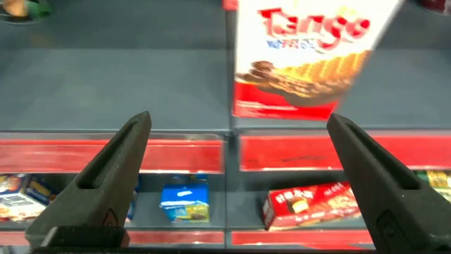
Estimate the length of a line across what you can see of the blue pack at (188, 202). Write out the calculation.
Real span ≈ 9.7 cm
Edges: (161, 202), (208, 202)
Span in the image = 208 − 161 = 47 px
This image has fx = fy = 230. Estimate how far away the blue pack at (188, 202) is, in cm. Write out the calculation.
Depth = focal length × real span ÷ span in the image = 230 × 9.7 ÷ 47 = 47.5 cm
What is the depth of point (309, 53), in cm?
17.2
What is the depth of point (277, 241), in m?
0.561
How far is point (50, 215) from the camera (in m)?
0.066
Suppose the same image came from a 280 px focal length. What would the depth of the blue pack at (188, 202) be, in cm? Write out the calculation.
Depth = focal length × real span ÷ span in the image = 280 × 9.7 ÷ 47 = 57.8 cm
